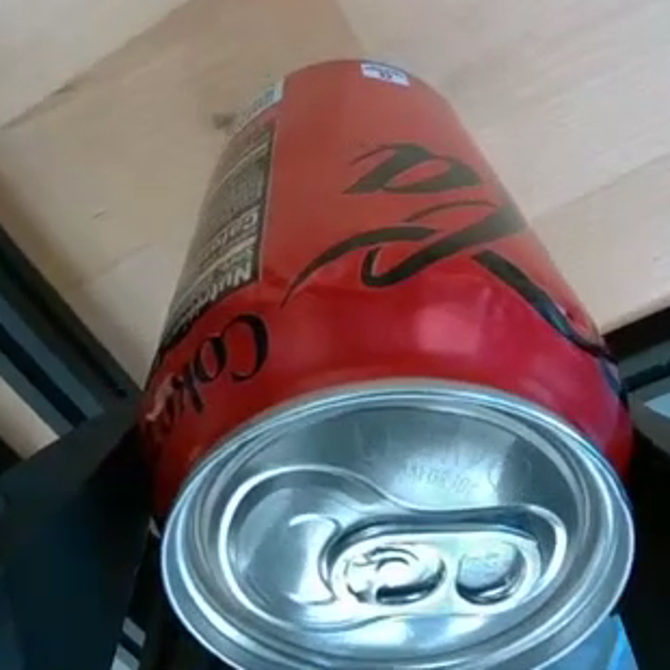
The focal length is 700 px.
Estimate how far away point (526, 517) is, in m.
0.074
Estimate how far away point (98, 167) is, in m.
0.188
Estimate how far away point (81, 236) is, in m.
0.200
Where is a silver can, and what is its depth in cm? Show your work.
Pixel: (398, 534)
Edges: (167, 530), (632, 530)
Size in the image = 632 - 167 = 465 px
Physical size ≈ 4.9 cm
Depth = focal length * physical size / size in the image = 700 * 4.9 / 465 = 7.4 cm
